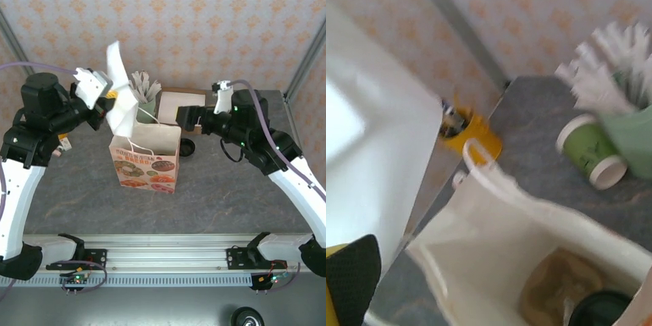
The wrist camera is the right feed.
the takeout coffee located at x=596, y=320 approach depth from the jaw tips:
0.15 metres
Vertical direction from the tool axis to the takeout coffee located at x=596, y=320 in wrist view:
Down
measured fingertip distance to the pale green cup located at x=642, y=131:
0.40 metres
the takeout coffee located at x=596, y=320 lateral offset from jaws:
Right: 0.06 metres
